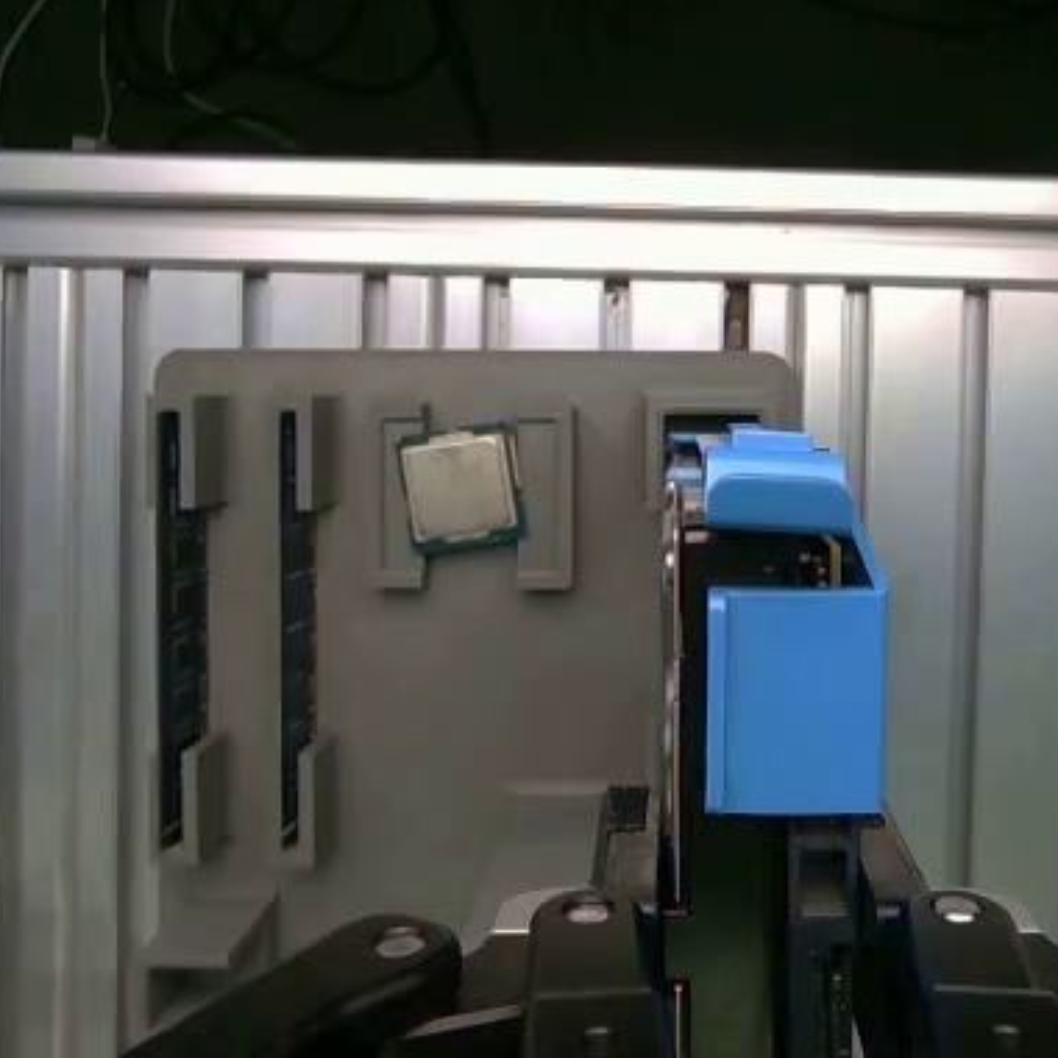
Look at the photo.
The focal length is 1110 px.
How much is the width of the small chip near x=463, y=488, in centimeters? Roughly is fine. 3 centimeters.
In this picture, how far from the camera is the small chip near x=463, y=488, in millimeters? 343 millimeters.
